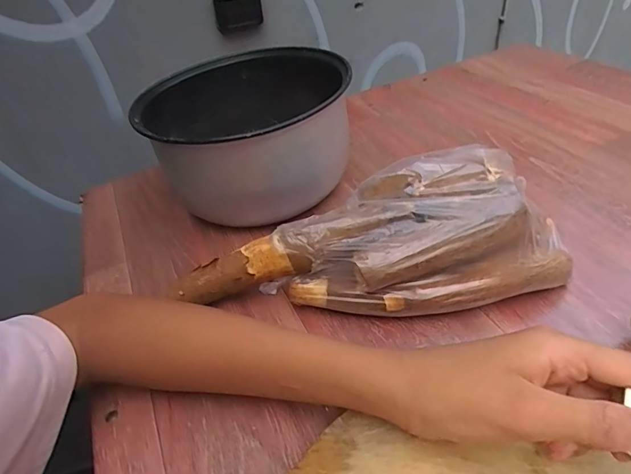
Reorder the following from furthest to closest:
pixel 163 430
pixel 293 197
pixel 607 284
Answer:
1. pixel 293 197
2. pixel 607 284
3. pixel 163 430

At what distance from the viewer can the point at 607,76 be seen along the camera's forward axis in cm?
60.7

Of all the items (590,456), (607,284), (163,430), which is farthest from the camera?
(607,284)

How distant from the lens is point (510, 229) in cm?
31.2

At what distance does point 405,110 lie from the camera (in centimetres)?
60.1

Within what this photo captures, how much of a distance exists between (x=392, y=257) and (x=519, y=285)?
0.100m

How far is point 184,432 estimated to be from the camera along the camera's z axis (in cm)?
30.3

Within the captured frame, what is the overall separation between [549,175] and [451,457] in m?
0.330

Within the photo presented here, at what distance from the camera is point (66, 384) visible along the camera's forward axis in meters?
0.284

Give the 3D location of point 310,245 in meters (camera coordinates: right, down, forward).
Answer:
(-0.004, 0.006, 0.326)

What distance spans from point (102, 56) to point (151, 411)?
0.852m

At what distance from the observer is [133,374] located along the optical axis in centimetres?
30.0

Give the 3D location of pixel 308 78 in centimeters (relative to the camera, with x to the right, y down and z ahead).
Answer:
(-0.9, -20.0, 53.6)

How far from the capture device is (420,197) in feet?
1.095

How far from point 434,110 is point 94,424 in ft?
1.768

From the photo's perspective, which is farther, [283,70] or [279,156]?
[283,70]

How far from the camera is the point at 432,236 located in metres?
0.312

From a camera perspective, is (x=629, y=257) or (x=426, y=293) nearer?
(x=426, y=293)

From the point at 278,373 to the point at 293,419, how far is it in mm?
52

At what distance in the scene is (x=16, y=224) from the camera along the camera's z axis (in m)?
0.886

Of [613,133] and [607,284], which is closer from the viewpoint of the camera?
[607,284]

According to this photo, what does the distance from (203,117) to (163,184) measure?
0.105 metres

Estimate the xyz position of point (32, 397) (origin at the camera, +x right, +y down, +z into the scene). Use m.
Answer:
(-0.171, 0.097, 0.257)
